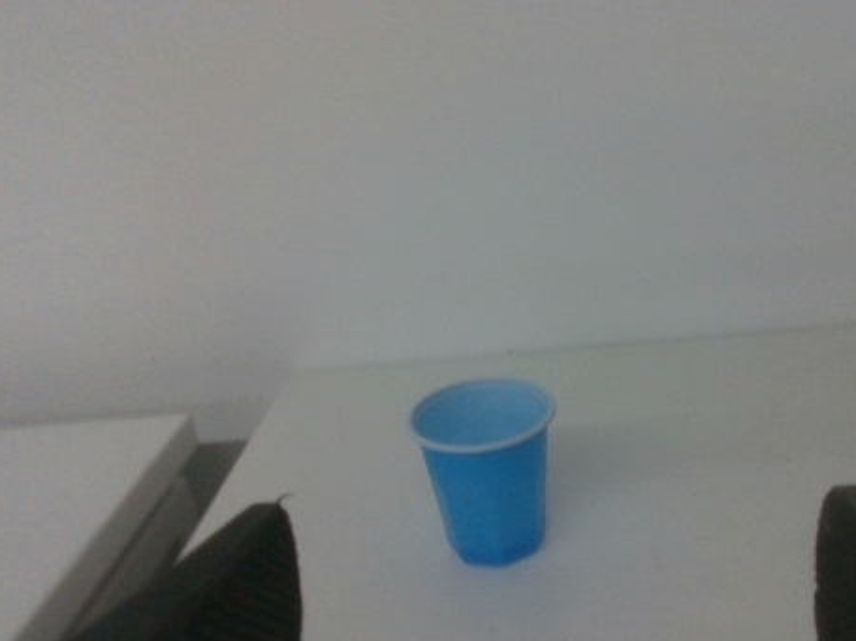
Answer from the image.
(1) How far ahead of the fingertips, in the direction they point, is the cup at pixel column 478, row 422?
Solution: About 28.4 cm along the axis.
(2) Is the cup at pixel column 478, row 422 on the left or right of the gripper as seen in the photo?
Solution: Left.
